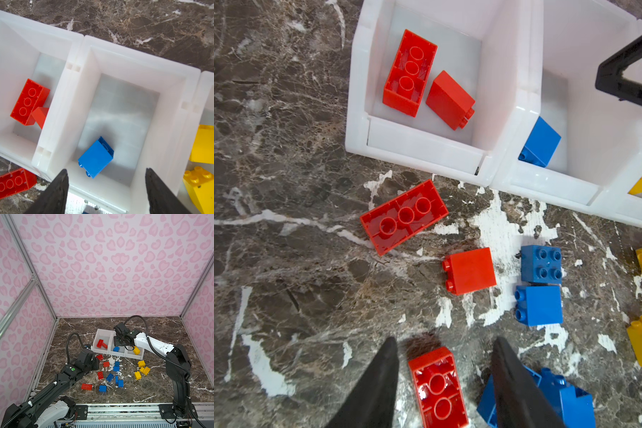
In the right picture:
Relative move from jaws to the oblong red lego at (x=439, y=389) in metres? A rough figure will do.

To get to the oblong red lego at (x=439, y=389): 0.00 m to the left, 0.10 m down and 0.04 m forward.

